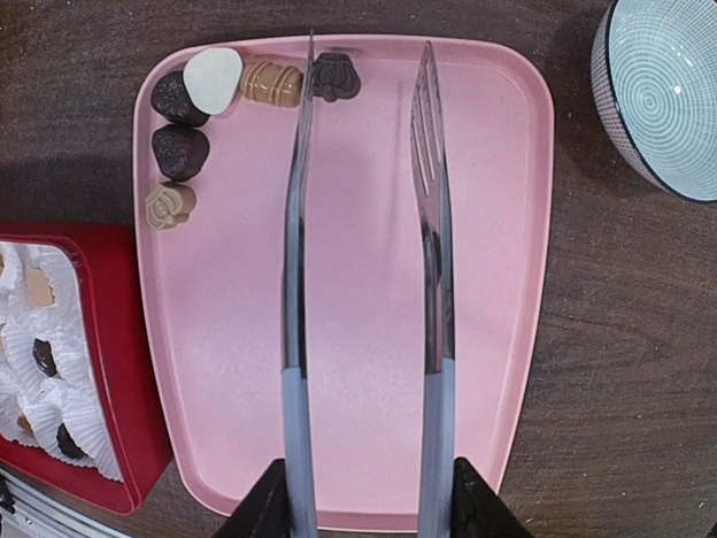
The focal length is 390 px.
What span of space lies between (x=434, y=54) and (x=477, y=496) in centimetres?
18.6

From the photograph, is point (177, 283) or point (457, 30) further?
point (177, 283)

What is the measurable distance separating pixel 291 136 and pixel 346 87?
38 mm

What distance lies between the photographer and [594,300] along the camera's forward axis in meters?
0.201

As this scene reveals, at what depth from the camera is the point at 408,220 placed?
196mm

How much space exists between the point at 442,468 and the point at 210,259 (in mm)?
171

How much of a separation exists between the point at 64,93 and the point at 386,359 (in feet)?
0.881

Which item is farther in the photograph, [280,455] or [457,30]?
[280,455]

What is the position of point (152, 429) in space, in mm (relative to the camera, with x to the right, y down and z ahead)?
(-136, 105, 217)

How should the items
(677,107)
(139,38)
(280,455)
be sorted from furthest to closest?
(280,455) > (139,38) > (677,107)

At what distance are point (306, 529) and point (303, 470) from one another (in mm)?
14

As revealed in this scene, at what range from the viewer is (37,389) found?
21.9cm

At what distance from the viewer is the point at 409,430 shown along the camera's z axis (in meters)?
0.224

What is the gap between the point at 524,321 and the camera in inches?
7.88

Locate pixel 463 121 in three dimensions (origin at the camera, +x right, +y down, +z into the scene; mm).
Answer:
(53, -74, 182)

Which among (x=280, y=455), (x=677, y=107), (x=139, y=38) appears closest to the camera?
(x=677, y=107)

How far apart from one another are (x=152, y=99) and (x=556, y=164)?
0.712ft

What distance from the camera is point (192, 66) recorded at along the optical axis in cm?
16.5

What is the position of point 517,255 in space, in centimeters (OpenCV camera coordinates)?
(8.5, -0.7, 19.6)

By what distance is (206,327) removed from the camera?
21.5cm

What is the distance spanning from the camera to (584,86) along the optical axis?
17.5 centimetres

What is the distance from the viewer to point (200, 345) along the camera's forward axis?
0.218 m

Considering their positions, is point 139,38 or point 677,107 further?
point 139,38
